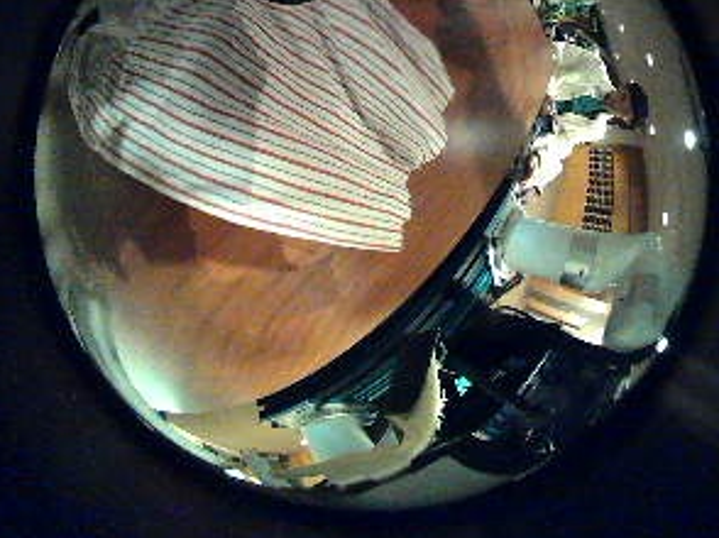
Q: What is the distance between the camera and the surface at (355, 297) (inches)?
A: about 4.2 inches
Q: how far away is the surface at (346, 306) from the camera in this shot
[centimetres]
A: about 10.8 centimetres
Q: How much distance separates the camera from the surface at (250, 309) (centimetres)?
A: about 8.7 centimetres
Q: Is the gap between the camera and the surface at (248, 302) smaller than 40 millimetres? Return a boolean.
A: false
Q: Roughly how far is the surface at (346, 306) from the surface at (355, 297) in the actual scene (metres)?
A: about 0.008 metres
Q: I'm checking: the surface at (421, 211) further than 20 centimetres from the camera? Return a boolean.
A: false
